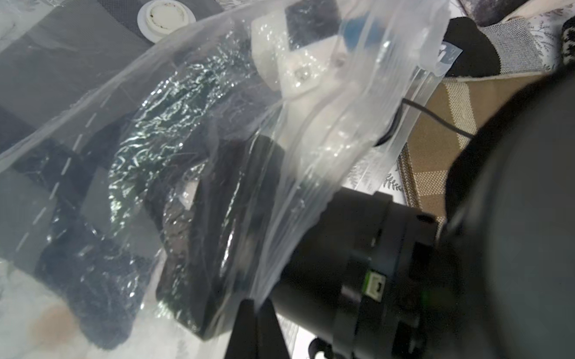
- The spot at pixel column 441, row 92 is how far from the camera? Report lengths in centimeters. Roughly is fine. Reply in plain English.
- I'd say 34 centimetres.
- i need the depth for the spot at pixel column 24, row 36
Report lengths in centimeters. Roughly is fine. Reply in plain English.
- About 24 centimetres from the camera.
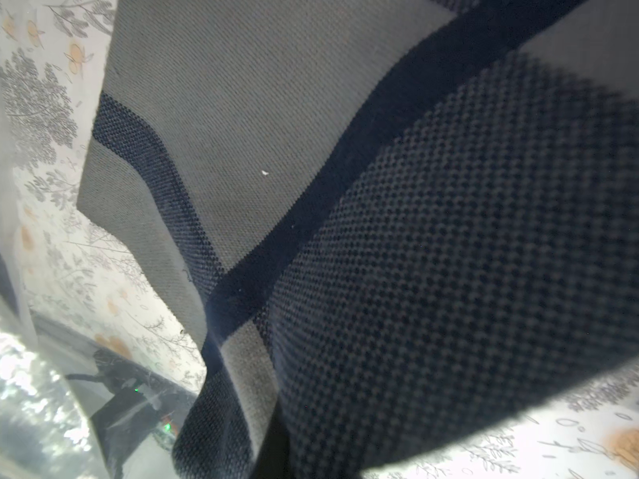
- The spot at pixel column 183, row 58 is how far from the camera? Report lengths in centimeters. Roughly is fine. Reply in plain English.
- I'd say 13 centimetres.
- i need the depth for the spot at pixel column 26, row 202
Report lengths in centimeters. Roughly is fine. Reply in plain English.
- About 29 centimetres from the camera.
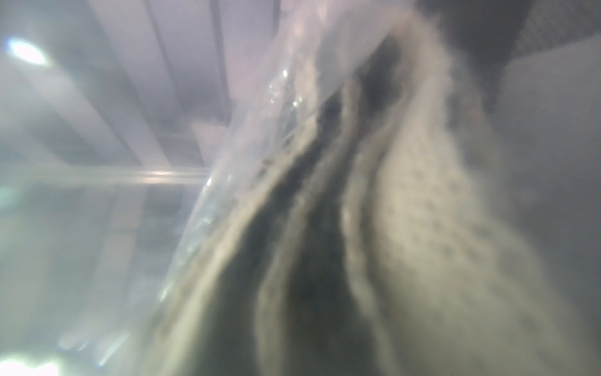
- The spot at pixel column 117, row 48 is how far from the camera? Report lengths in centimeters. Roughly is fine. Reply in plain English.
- I'd say 39 centimetres.
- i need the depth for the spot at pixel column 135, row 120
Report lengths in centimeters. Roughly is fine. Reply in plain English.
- About 52 centimetres from the camera.
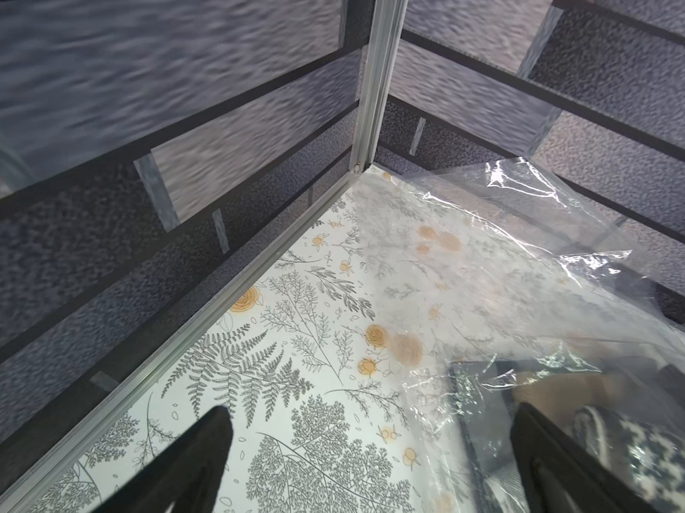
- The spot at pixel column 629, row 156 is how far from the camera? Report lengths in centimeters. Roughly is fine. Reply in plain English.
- I'd say 38 centimetres.
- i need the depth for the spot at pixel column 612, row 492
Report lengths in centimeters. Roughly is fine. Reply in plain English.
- About 6 centimetres from the camera.
